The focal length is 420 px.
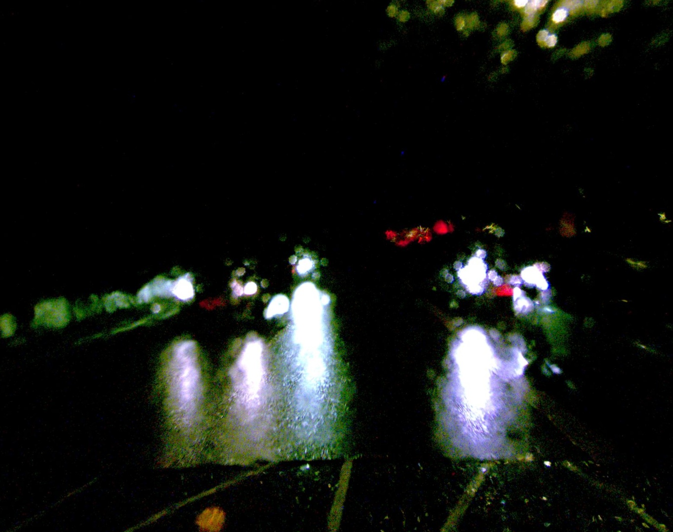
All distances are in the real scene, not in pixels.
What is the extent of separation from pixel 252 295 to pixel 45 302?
377 centimetres

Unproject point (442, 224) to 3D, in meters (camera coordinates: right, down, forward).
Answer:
(7.91, -3.07, 30.81)

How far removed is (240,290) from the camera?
8599 mm

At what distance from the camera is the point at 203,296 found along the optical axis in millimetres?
8362

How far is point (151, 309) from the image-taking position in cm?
1115

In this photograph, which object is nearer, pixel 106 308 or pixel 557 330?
pixel 557 330

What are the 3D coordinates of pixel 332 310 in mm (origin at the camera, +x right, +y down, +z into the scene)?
(-100, 1158, 11042)

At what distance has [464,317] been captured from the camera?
919 centimetres

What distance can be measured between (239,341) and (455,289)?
459cm

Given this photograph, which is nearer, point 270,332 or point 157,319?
point 270,332

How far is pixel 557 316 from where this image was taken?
4.44m

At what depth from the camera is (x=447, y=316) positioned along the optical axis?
9288 millimetres

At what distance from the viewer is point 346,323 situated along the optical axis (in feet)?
30.5

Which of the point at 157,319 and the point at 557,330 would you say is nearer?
the point at 557,330

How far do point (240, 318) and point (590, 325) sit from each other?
6.39 m

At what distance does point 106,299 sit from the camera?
9.95 meters

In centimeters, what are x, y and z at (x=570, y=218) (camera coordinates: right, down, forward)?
(1691, -344, 2954)

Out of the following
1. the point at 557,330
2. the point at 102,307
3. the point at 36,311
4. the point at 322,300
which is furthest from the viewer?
the point at 322,300

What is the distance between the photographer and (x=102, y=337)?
8097 millimetres

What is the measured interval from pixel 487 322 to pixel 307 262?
12.3 metres

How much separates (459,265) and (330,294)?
5905 millimetres

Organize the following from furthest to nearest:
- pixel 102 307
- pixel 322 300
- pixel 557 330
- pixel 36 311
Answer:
pixel 322 300
pixel 102 307
pixel 36 311
pixel 557 330

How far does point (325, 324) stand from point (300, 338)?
139 centimetres
